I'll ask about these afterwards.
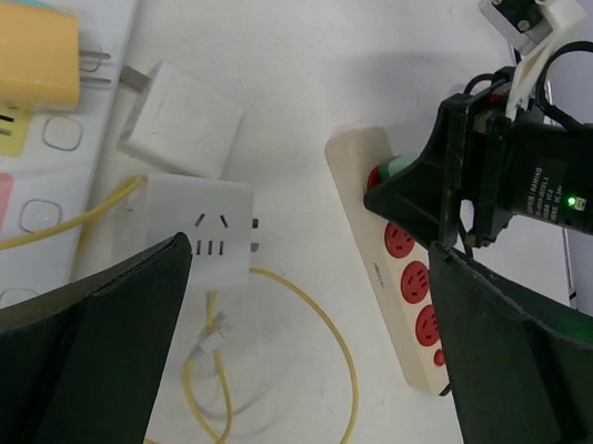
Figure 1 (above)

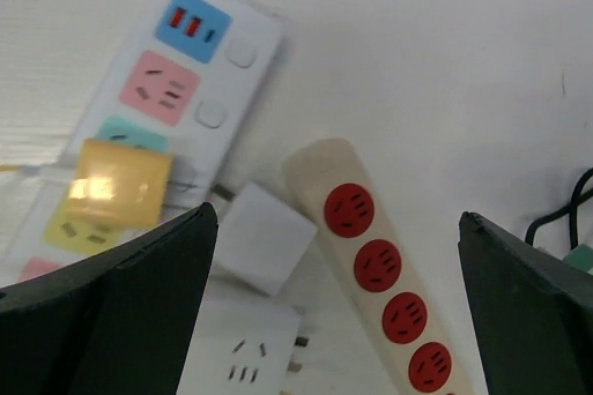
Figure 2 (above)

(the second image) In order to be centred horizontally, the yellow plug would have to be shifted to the right.
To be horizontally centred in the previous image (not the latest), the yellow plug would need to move right.
